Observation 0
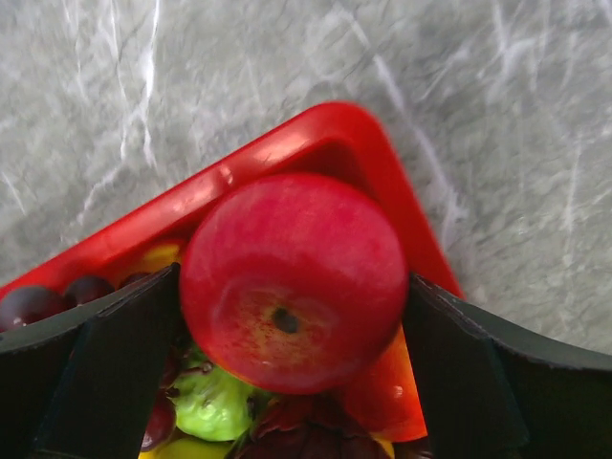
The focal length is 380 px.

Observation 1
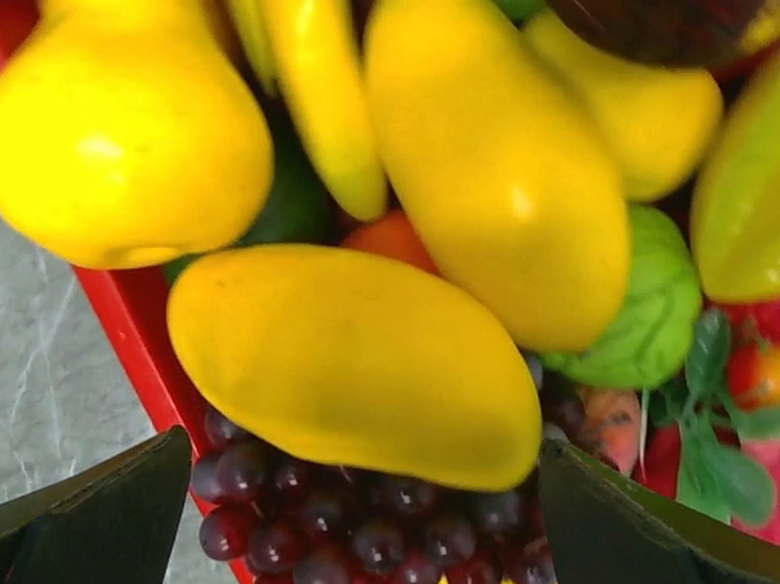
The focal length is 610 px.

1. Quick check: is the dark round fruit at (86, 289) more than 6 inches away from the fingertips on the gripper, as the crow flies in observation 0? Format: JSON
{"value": false}
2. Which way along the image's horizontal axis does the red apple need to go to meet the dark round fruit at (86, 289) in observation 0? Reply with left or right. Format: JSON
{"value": "left"}
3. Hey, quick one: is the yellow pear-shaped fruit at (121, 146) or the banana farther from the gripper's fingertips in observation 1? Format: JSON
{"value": "banana"}
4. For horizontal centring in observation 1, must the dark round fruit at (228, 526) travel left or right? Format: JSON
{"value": "right"}
